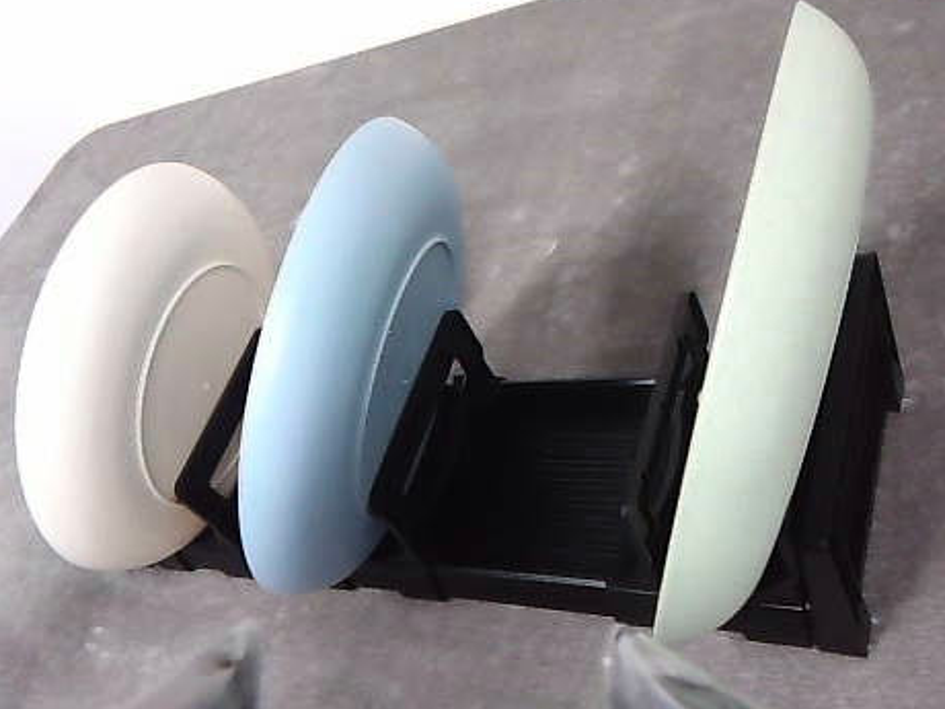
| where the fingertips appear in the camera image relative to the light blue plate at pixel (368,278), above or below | below |
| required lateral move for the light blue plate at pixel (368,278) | left |
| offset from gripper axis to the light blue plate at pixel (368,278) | left 23 mm, then up 22 mm |
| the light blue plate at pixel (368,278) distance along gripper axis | 199 mm |
